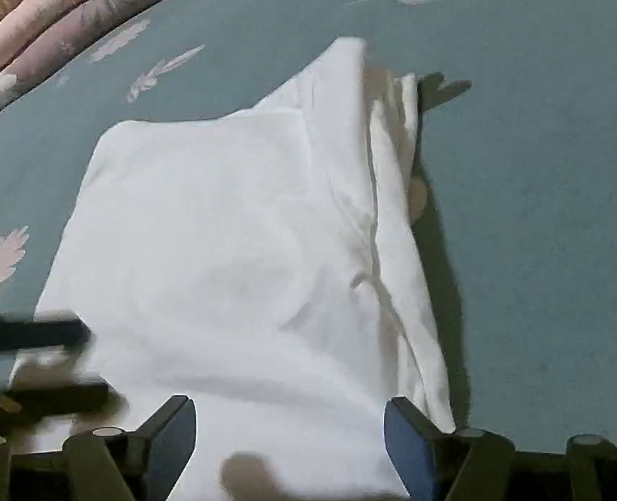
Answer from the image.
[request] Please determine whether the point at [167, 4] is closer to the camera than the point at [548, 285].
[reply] No.
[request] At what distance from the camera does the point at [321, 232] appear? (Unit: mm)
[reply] 231 millimeters.
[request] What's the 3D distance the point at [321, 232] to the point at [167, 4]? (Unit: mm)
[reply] 900 millimeters.
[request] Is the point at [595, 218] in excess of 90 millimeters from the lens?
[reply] Yes.
